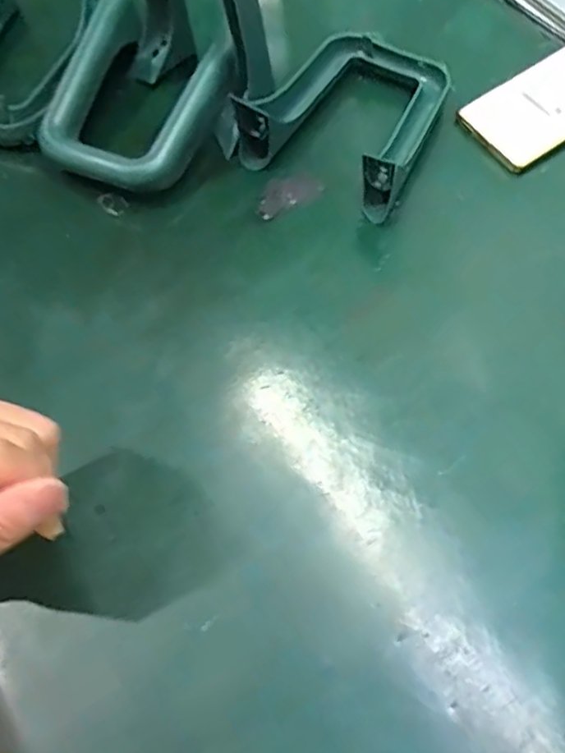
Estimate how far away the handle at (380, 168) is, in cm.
48.0
